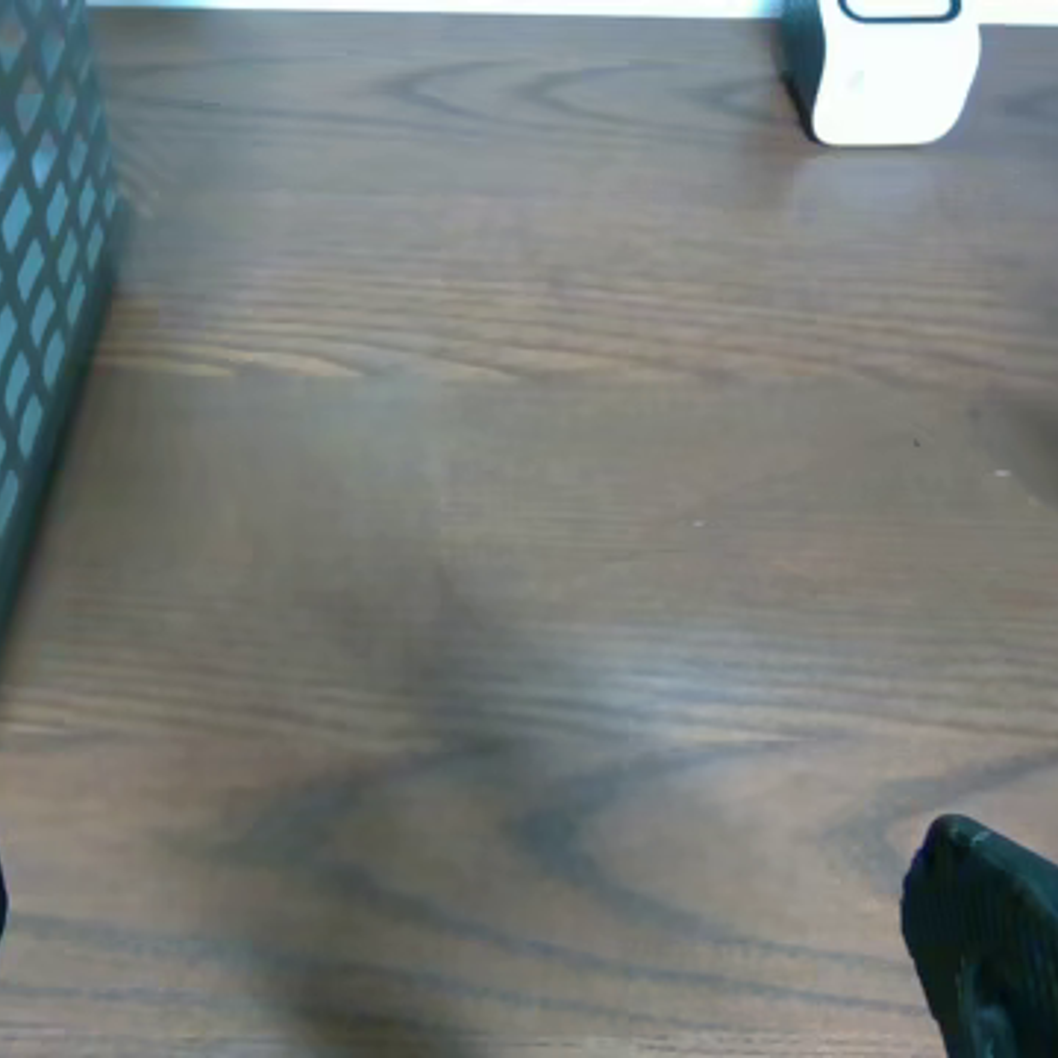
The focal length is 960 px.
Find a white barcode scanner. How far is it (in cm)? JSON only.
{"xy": [883, 54], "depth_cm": 51.7}
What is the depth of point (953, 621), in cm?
38.2
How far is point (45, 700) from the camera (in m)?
0.353
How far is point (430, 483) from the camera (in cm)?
41.4
